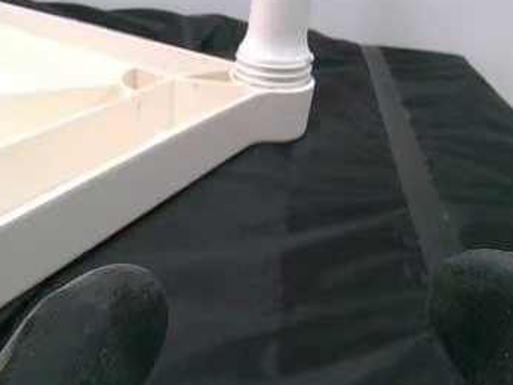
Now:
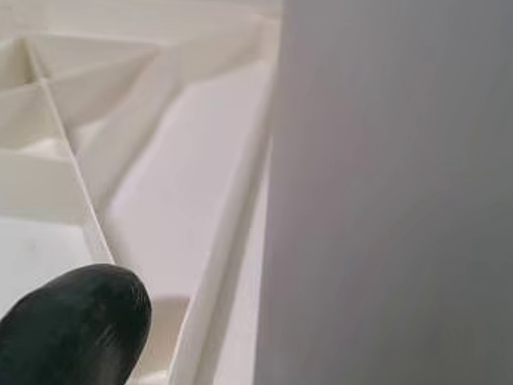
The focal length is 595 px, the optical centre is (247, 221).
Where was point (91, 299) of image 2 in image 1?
on the gripper
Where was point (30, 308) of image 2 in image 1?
on the gripper
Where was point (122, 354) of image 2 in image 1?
on the gripper
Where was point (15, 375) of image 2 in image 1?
on the gripper
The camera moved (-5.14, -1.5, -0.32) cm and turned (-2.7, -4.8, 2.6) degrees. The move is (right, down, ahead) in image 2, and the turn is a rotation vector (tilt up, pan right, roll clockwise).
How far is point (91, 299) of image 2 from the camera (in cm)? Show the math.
In image 1: it moves with the camera, so can't triangulate
Depth by eye ≈ 8.0 cm
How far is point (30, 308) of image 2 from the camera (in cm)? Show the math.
In image 1: it moves with the camera, so can't triangulate
Depth by eye ≈ 7.4 cm
